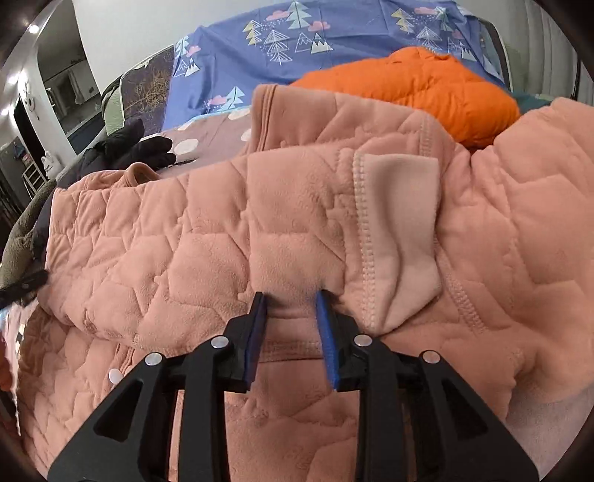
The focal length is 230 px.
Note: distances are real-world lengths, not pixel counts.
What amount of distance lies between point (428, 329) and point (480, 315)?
28 mm

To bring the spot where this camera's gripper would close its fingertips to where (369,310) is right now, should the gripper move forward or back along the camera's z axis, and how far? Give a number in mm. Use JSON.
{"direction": "back", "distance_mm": 32}

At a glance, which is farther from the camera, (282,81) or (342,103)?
(282,81)

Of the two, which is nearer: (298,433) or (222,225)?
(298,433)

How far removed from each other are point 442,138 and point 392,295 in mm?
103

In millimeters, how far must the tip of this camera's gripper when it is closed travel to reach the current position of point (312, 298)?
21

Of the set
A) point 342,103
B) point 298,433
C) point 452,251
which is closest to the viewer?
point 298,433

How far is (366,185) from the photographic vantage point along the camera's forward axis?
0.101 meters

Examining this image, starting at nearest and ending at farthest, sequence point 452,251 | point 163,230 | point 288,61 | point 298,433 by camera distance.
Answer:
point 298,433 → point 452,251 → point 163,230 → point 288,61

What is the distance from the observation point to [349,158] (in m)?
0.111

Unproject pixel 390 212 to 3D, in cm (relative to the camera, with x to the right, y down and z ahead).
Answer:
(4.7, -1.4, 10.3)

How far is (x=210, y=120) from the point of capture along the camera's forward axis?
0.632m

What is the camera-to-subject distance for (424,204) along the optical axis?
3.91 inches

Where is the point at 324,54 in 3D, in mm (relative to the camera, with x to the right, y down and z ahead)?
(114, -697, 633)

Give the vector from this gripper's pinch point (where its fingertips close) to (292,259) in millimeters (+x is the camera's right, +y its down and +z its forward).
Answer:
(-2, -27, -16)

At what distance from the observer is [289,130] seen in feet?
0.453

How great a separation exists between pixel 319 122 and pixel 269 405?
0.526ft

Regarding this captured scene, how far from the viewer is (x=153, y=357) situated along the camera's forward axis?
0.202 ft

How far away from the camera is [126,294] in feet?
0.407

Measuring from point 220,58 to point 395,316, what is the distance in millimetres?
1089

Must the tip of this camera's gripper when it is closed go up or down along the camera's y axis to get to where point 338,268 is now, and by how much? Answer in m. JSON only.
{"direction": "up", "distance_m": 0.022}

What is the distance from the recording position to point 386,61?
161 mm

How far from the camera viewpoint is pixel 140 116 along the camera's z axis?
0.898 metres

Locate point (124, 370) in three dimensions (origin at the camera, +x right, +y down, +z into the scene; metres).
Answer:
(-0.114, 0.087, 0.102)

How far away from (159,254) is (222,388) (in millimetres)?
110

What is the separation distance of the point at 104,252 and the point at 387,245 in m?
0.221

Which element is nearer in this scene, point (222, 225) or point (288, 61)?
point (222, 225)
